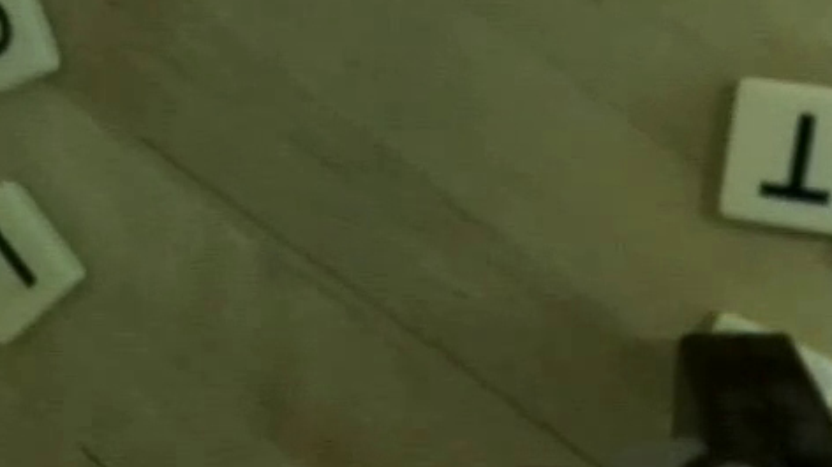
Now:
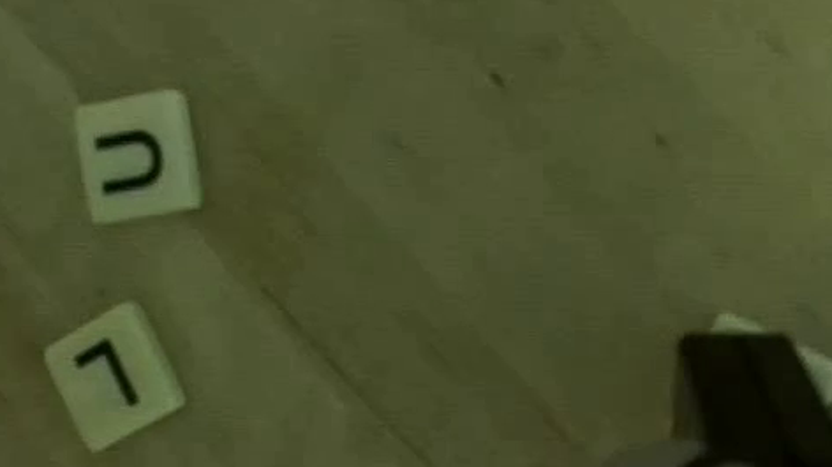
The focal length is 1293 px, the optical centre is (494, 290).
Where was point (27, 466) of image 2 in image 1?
out of view
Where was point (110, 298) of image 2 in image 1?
out of view
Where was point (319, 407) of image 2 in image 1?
[221, 248]
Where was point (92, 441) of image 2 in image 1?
out of view
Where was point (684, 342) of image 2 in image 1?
on the gripper
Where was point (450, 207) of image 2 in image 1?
[312, 11]
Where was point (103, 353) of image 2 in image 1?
out of view
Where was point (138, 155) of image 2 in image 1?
out of view
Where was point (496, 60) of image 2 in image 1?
out of view
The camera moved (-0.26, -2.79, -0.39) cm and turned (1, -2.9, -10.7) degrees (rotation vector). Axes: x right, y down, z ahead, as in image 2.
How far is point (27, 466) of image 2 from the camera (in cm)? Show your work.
Same point in image 1: out of view, so can't triangulate
Depth ≈ 21.7 cm
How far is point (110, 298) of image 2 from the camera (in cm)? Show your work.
Same point in image 1: out of view, so can't triangulate
Depth ≈ 21.0 cm
